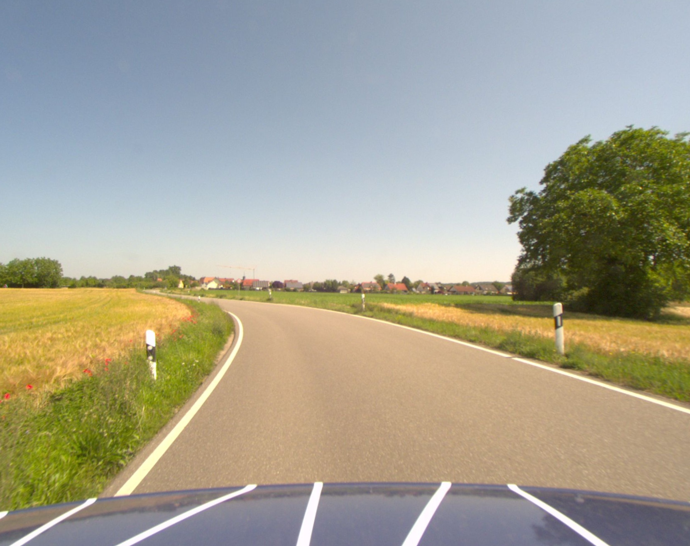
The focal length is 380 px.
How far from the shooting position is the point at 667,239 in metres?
31.1

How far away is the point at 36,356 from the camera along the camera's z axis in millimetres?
8838

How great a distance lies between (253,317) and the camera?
69.9ft

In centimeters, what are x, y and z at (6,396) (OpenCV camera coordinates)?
(-495, 179, 505)

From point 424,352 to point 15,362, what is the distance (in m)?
9.49

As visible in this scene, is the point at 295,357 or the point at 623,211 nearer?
the point at 295,357

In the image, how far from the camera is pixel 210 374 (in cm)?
741

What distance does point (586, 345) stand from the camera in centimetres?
1275

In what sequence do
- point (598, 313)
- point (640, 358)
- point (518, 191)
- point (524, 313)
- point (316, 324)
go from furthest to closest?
point (518, 191) > point (598, 313) > point (524, 313) > point (316, 324) > point (640, 358)

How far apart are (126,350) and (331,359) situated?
5138mm

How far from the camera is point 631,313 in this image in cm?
3084

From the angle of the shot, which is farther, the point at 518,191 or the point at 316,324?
the point at 518,191

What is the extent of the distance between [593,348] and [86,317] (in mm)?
24451

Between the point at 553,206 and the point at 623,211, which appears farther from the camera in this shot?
the point at 553,206

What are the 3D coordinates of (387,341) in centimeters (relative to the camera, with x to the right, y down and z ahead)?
(115, 198, 1075)

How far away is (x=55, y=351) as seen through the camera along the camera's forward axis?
9.35 metres

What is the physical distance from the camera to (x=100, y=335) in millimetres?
12368

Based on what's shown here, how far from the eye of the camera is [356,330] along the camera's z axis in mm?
13782

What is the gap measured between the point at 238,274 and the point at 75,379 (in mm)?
44034

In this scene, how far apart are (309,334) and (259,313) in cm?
1228

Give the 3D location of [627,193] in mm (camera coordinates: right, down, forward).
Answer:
(18340, -5114, 26645)

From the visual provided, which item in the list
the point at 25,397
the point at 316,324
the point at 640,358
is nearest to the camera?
the point at 25,397

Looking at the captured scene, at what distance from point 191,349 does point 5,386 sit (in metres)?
3.34
